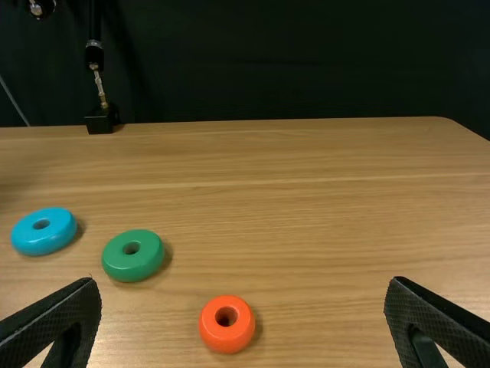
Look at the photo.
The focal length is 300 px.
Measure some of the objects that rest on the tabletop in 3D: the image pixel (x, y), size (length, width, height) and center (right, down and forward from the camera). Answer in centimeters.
1. red ring: [232, 339]; [4.0, 3.9, 2.1]; [-1.4, 11.1, 22.8] cm
2. green ring: [132, 255]; [5.5, 5.2, 2.2]; [-10.7, 7.3, 28.5] cm

